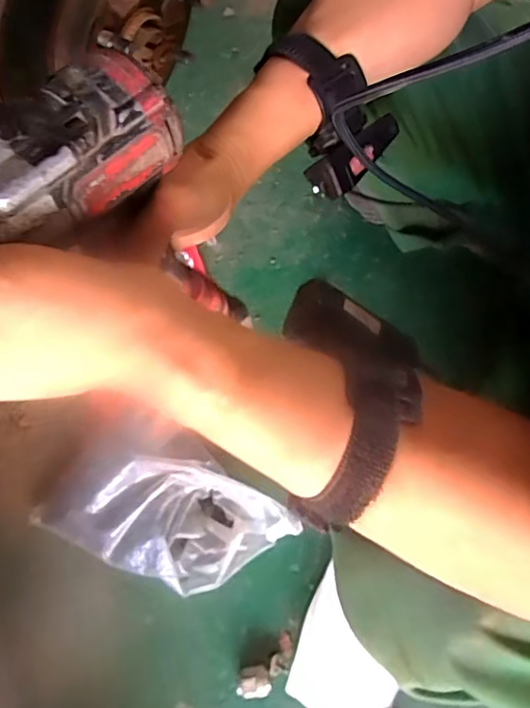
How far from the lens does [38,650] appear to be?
0.623m

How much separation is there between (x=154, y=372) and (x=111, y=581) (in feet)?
1.661

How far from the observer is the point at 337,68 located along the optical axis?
313 mm

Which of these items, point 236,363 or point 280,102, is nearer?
point 236,363

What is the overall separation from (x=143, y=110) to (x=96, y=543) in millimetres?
504

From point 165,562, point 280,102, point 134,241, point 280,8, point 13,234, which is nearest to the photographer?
point 13,234

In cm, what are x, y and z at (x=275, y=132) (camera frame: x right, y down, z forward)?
(0.6, -13.8, 31.9)

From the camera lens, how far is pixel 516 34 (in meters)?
0.164

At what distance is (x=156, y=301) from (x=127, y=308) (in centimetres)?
1.4

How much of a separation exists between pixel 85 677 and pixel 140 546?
0.440 feet

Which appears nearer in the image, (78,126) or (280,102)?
(78,126)

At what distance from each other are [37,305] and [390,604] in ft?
0.792

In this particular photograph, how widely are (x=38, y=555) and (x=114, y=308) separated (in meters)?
0.521

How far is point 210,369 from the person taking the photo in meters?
0.221

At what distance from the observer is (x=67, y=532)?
0.630m

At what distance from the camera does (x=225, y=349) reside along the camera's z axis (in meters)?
0.228

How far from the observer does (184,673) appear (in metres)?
0.651

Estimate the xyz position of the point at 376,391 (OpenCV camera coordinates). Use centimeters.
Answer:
(4.8, 1.2, 25.6)

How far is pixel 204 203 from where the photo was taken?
283 millimetres

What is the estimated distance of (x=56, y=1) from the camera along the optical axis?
336 mm

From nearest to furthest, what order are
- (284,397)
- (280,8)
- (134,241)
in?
(284,397) → (134,241) → (280,8)

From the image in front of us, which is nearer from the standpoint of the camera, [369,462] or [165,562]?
[369,462]

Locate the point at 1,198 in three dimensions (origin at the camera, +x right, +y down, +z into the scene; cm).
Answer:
(-9.8, -5.8, 19.2)
